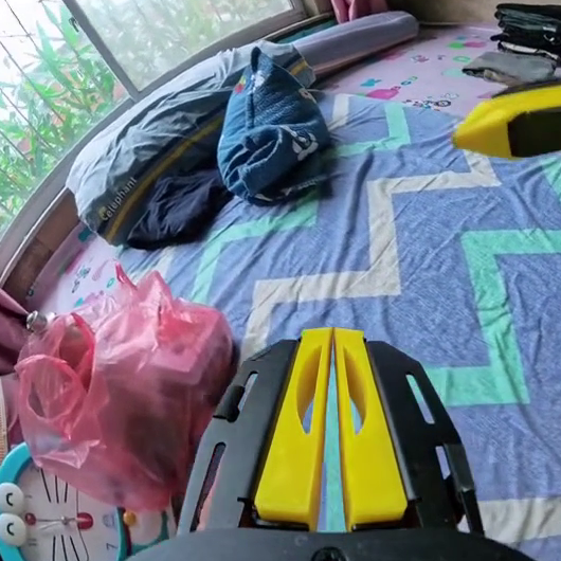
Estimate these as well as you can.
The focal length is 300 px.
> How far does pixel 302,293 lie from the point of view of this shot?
58 centimetres
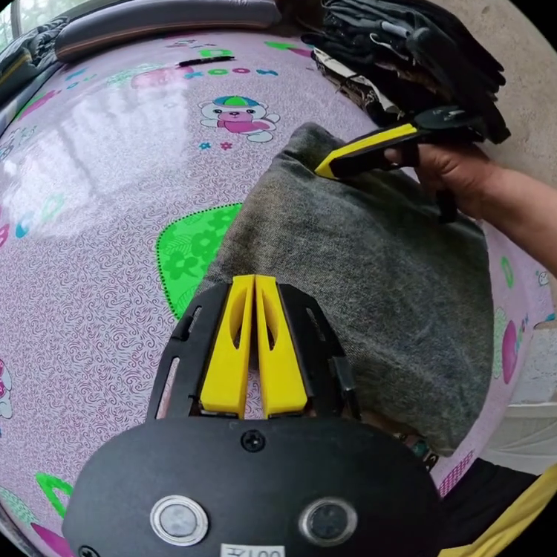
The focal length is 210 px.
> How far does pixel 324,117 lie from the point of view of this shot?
35 centimetres
